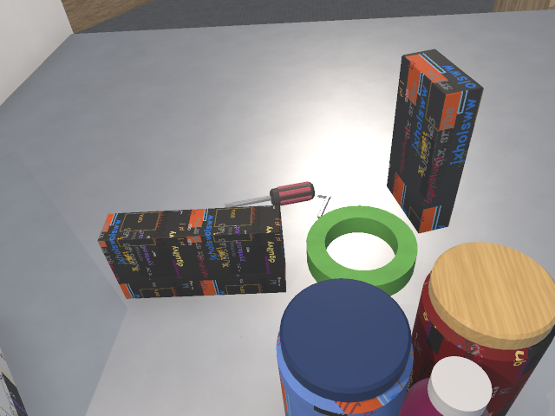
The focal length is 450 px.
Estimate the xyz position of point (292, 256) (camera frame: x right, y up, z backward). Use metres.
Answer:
(0.017, -0.054, -0.502)

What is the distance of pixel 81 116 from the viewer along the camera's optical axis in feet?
2.516

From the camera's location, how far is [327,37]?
3.056 feet

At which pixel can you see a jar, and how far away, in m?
(486, 316), 0.263 m

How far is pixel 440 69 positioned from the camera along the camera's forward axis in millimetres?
429

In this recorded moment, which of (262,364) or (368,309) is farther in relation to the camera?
(262,364)

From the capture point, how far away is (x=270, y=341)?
16.80 inches

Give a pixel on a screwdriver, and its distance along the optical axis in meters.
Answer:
(283,195), 0.549 meters

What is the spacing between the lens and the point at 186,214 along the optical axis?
432 millimetres

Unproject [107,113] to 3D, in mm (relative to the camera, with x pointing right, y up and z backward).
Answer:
(-289, 161, -769)

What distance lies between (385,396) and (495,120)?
54.0 centimetres

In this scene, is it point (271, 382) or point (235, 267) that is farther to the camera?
point (235, 267)

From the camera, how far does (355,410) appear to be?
0.253 meters

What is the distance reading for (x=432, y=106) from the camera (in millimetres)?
422

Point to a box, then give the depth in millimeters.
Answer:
(431, 137), 436 millimeters

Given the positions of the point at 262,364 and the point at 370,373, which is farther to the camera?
the point at 262,364

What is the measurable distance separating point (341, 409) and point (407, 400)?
0.150 feet

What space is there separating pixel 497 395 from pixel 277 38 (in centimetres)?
82.1

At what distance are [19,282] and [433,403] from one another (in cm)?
45.4

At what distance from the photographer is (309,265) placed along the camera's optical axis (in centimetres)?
48.2
